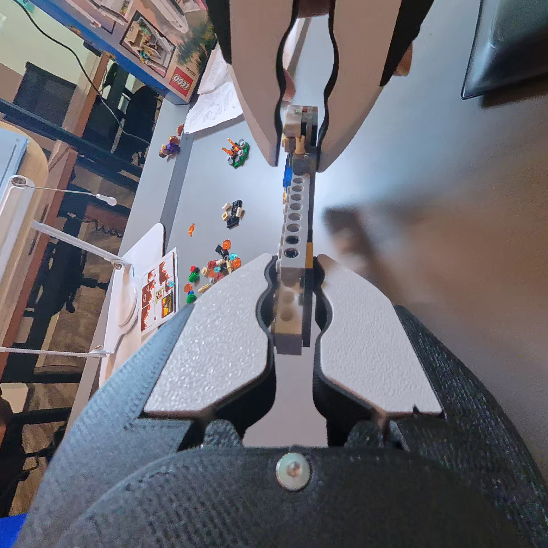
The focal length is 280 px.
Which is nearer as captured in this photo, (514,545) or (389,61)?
(514,545)

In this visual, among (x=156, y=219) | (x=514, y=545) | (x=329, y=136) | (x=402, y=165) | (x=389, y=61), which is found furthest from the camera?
(x=156, y=219)

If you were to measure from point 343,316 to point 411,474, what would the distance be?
47 millimetres

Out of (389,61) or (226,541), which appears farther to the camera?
(389,61)

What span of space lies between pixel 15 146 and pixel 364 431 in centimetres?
44.1

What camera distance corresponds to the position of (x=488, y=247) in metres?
0.140

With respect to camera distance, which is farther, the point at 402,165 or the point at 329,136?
the point at 402,165

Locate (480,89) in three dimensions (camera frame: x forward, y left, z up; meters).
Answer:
(0.155, -0.120, 0.106)

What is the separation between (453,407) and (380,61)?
5.56 inches

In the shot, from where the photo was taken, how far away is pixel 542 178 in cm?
13.2

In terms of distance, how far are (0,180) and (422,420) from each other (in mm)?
432

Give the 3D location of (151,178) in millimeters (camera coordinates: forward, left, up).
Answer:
(538, 219, 173)

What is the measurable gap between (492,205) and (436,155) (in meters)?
0.050

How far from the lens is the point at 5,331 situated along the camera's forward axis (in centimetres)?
130.2

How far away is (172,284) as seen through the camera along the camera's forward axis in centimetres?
36.8

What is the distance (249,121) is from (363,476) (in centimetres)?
16.2

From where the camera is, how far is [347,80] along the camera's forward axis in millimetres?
132

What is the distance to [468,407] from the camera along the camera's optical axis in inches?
2.40

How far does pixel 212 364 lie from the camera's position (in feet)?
0.246

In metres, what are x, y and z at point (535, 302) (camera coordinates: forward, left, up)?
(0.121, -0.122, -0.013)

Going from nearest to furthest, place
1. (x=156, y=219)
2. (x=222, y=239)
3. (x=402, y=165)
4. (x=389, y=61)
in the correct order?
(x=389, y=61) < (x=402, y=165) < (x=222, y=239) < (x=156, y=219)

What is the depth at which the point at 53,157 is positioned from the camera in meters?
1.785

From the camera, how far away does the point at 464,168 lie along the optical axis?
159 mm
